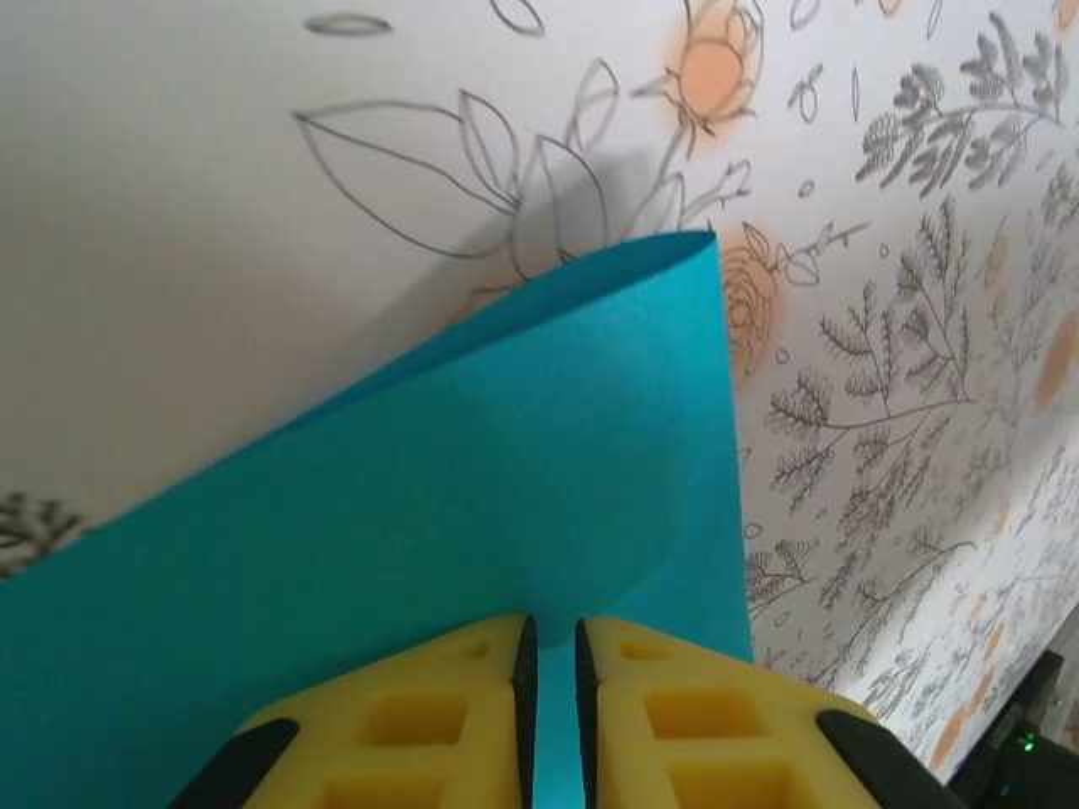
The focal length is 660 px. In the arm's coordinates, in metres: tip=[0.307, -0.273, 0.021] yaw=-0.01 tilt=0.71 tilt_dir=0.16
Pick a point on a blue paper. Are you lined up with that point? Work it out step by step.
Blue paper: pixel (536, 464)
Spot straight below the gripper: (547, 637)
Gap right in the image ≈ -0.002 m
Gap up in the image ≈ 0.028 m
Image right, in the arm's axes = (cos(yaw), sin(yaw)) = (cos(-0.01), sin(-0.01)) = (1.000, -0.010)
Image up, in the arm's axes = (-sin(yaw), cos(yaw)) = (0.010, 1.000)
Move = gap right × image right + gap up × image up = -0.002 × (1.000, -0.010) + 0.028 × (0.010, 1.000) = (-0.002, 0.028) m
Goal = tip + move = (0.307, -0.273) + (-0.002, 0.028) = (0.305, -0.245) m
Length of the move = √((-0.002)² + 0.028²) = 0.028 m
Lined up (within 0.02 m)? 0.028 ≥ 0.02, so no
